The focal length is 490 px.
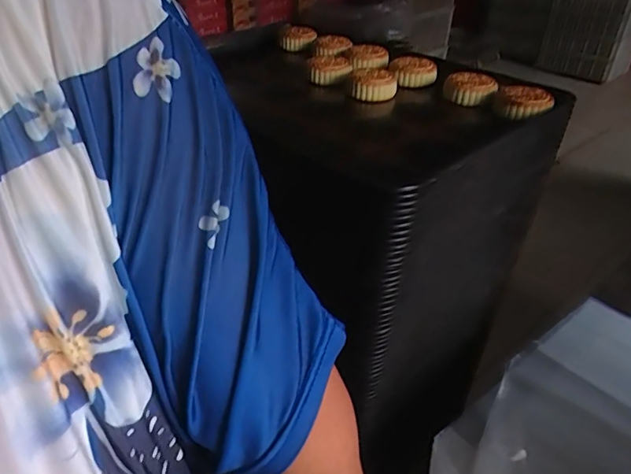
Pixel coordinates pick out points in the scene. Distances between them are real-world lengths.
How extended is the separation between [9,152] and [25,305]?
0.056 metres

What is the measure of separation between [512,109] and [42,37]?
640mm

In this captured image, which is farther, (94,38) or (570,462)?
(570,462)

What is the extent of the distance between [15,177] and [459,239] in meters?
0.565

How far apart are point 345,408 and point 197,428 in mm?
84

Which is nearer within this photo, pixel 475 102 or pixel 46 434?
pixel 46 434

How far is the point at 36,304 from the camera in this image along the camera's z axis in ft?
0.608

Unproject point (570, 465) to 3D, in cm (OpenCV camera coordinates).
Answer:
(29.2, 26.2, 56.6)

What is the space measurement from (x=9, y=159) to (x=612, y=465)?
26.03 inches

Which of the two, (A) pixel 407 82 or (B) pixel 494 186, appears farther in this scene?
(A) pixel 407 82

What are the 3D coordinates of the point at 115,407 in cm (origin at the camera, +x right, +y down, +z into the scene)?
(-8.7, 7.4, 21.4)

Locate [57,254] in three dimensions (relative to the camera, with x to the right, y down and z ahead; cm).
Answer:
(-9.5, 0.7, 18.3)

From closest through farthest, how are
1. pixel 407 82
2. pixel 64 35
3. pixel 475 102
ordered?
pixel 64 35 → pixel 475 102 → pixel 407 82

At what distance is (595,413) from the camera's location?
62.6 centimetres

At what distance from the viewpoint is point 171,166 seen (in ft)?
0.654

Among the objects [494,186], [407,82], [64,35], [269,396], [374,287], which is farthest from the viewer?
[407,82]

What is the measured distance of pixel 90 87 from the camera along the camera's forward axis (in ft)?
0.581

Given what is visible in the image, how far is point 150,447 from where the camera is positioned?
0.792 feet

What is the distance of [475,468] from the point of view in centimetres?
56.6

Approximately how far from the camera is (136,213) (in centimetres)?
19.8

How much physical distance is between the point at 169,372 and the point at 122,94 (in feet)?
0.426

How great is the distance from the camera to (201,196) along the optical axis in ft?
0.684

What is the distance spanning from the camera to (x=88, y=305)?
19.5 cm
